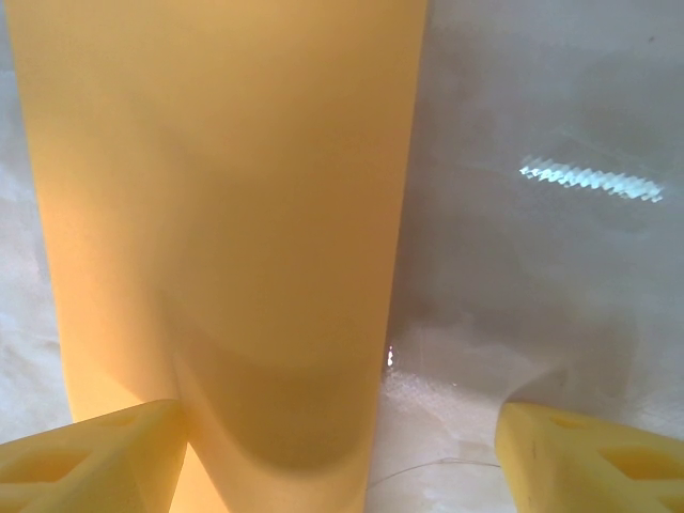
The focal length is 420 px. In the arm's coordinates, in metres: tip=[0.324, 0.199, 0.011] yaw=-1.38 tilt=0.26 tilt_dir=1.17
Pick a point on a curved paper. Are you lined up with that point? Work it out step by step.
Curved paper: pixel (226, 214)
Where the gripper would land: (347, 412)
Offset right in the image ≈ -0.024 m
Offset up in the image ≈ 0.045 m
Image right, in the arm's axes = (cos(yaw), sin(yaw)) = (cos(-1.38), sin(-1.38)) = (0.190, -0.982)
Image up, in the arm's axes = (-sin(yaw), cos(yaw)) = (0.982, 0.190)
Move = offset right × image right + offset up × image up = -0.024 × (0.190, -0.982) + 0.045 × (0.982, 0.190) = (0.040, 0.032) m
Target = tip + move = (0.324, 0.199) + (0.040, 0.032) = (0.364, 0.231) m
Distance to move = √(0.040² + 0.032²) = 0.051 m
Lined up (within 0.02 m)? 0.051 ≥ 0.02, so no
